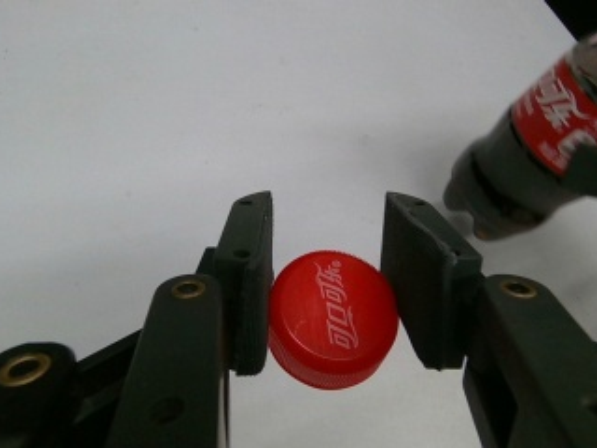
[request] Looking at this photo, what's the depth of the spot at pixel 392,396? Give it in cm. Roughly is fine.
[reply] 21
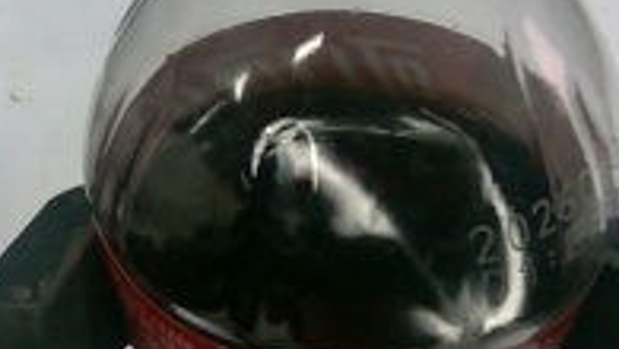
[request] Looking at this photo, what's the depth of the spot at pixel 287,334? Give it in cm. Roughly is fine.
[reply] 7
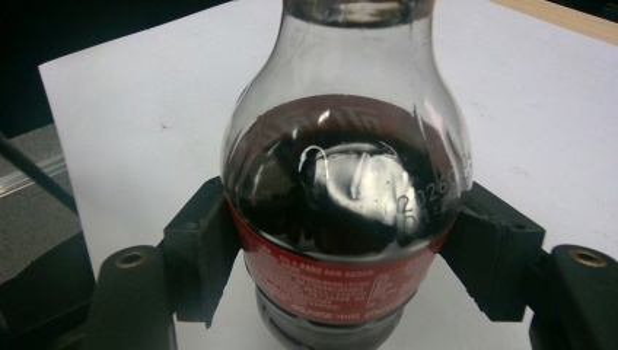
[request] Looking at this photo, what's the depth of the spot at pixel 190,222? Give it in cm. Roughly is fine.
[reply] 7
